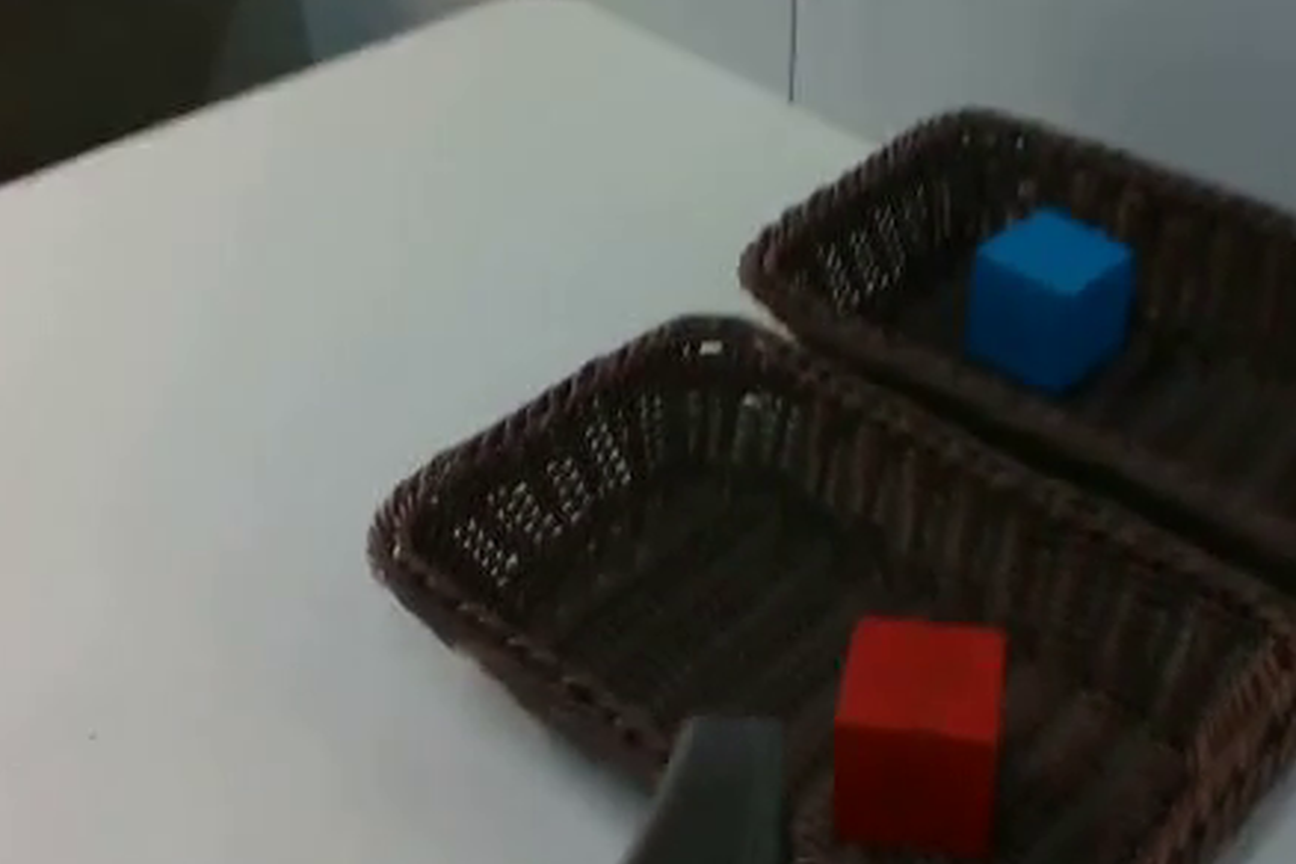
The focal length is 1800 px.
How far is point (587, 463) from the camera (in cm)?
68.1
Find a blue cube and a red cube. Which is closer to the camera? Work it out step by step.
Blue cube: at (1045, 300), depth ≈ 72.7 cm
Red cube: at (918, 732), depth ≈ 54.3 cm
Comparison: 54.3 < 72.7
Closer to the camera: red cube
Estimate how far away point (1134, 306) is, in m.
0.805
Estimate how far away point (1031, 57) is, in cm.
85.6
